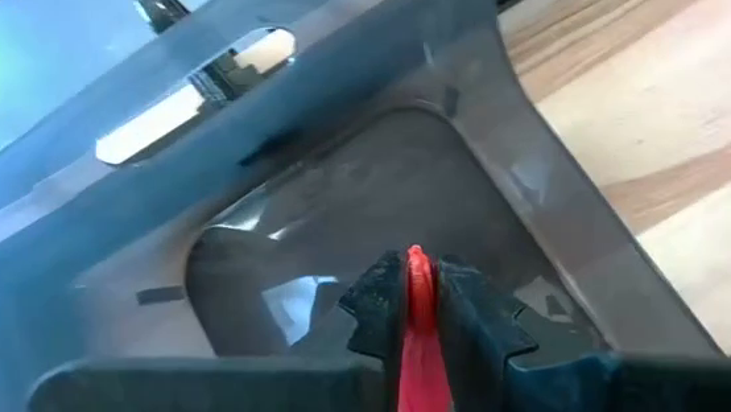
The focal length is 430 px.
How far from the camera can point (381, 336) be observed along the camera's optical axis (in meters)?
0.064

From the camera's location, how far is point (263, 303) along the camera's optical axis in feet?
0.531

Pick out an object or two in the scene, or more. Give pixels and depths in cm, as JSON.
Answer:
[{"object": "basket", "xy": [354, 156], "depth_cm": 16.2}]

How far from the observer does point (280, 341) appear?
0.159 metres

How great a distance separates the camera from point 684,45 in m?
0.146

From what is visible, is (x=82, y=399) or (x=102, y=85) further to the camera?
(x=102, y=85)

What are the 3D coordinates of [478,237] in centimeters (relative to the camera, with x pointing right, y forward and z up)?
(4.0, 15.0, -1.1)

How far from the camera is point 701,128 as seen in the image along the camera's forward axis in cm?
14.2

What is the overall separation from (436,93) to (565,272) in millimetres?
80

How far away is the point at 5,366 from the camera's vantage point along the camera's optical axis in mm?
144

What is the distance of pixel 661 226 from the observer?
0.459 feet

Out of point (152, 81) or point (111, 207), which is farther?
point (111, 207)

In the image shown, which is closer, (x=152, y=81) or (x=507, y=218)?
(x=152, y=81)

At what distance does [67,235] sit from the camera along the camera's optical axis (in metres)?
0.152

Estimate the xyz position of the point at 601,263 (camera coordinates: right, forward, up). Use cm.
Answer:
(8.0, 14.2, -2.0)

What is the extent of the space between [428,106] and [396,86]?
0.048 feet

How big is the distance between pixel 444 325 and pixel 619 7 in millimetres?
141
